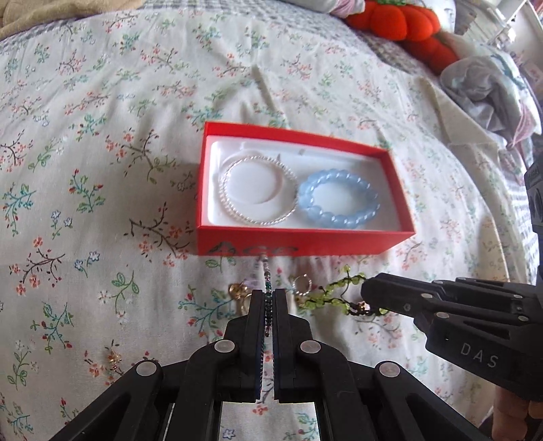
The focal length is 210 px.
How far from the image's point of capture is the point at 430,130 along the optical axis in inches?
17.51

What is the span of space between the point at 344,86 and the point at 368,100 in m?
0.05

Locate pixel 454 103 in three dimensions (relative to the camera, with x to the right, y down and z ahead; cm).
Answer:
(43.0, -29.6, 41.7)

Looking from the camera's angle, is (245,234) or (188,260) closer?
(245,234)

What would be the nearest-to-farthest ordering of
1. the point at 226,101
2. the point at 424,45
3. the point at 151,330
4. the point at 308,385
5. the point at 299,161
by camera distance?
the point at 308,385 → the point at 151,330 → the point at 299,161 → the point at 226,101 → the point at 424,45

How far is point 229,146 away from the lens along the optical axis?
19.7 cm

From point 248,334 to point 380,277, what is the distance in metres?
0.11

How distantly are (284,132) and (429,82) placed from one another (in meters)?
0.51

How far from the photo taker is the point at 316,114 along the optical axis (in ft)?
0.98

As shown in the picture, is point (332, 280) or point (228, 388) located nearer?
point (228, 388)

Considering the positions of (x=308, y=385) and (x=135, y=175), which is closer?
(x=308, y=385)

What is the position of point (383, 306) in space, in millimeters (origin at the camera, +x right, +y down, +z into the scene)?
(72, 50, 145)

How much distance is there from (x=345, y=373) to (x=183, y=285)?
15.0 cm

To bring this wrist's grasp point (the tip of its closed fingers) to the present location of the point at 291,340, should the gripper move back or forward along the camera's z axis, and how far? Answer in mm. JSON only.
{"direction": "back", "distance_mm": 50}

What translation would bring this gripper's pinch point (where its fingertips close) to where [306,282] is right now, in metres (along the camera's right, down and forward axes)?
(0.030, 0.013, 0.084)

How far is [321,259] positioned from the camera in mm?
224

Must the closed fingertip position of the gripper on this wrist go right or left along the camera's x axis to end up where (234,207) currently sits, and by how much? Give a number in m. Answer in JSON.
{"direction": "left", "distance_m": 0.028}

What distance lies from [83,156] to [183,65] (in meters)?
0.21

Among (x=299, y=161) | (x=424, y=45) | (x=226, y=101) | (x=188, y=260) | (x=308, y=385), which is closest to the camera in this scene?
(x=308, y=385)

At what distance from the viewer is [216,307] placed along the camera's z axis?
0.18 meters

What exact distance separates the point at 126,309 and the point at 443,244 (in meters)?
0.37

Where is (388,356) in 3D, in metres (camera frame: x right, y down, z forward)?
(0.108, 0.120, 0.194)

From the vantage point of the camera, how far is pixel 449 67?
0.49m

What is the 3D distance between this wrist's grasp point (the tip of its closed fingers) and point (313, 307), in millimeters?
82

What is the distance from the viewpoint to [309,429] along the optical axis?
5.98 inches

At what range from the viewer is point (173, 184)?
21.0 cm

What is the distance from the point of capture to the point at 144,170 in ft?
0.66
